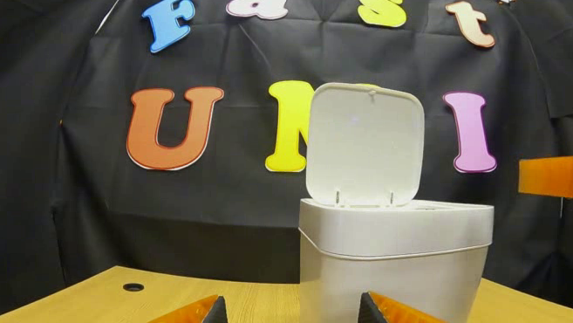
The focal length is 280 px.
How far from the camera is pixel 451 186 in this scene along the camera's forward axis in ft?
2.397

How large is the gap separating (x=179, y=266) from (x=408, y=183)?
62.9cm

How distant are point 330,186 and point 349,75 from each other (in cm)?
54.4

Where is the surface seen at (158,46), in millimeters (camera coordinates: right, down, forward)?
(-436, -451, 807)

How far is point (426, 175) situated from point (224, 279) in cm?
66.0

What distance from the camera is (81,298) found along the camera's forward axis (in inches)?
15.77

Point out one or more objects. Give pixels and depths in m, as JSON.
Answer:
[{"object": "white desktop bin", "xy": [391, 281], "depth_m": 0.200}]

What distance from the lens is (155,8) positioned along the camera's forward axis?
82.8 centimetres

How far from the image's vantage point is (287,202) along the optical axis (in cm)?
70.8

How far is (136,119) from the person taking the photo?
744 millimetres

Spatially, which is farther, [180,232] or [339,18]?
[339,18]

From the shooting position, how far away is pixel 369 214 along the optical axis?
0.203 metres

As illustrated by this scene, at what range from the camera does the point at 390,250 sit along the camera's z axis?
199 millimetres

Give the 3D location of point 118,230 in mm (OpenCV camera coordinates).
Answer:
(-500, 220, 692)

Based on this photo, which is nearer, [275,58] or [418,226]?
[418,226]

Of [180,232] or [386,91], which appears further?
[180,232]

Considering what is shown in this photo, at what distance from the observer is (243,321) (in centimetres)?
44.0

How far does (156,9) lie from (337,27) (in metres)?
0.675
